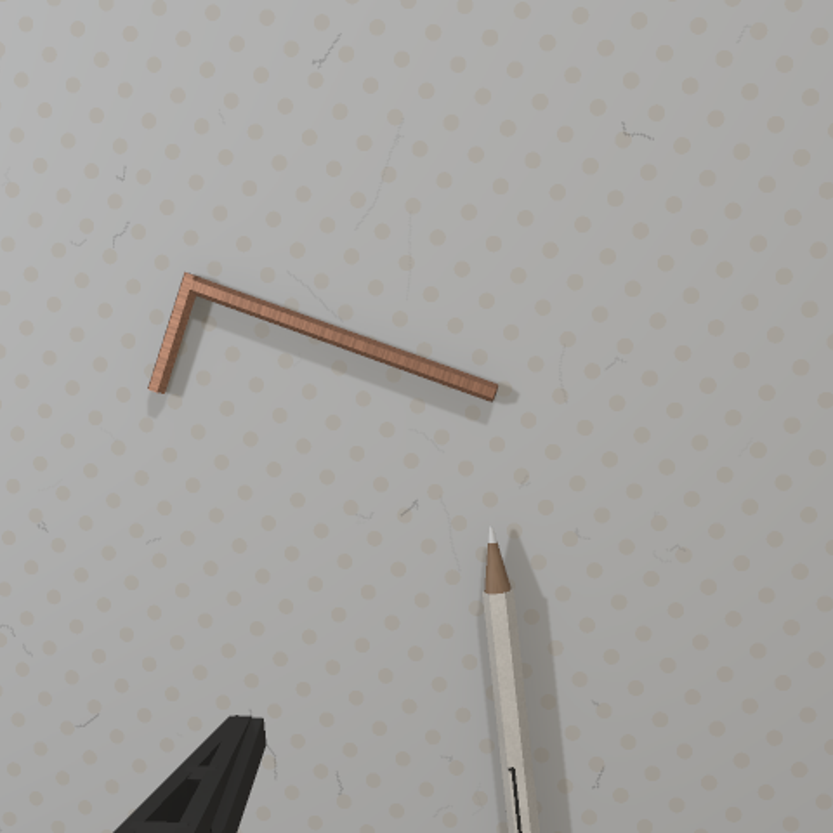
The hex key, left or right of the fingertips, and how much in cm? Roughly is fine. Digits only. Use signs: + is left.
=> +6
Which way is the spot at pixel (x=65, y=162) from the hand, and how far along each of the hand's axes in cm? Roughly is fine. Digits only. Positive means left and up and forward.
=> [+12, +7, +13]
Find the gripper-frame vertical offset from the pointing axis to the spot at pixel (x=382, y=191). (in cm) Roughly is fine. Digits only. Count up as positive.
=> +7
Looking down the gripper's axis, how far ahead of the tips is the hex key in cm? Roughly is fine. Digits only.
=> 11
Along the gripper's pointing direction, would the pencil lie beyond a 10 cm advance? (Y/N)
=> N
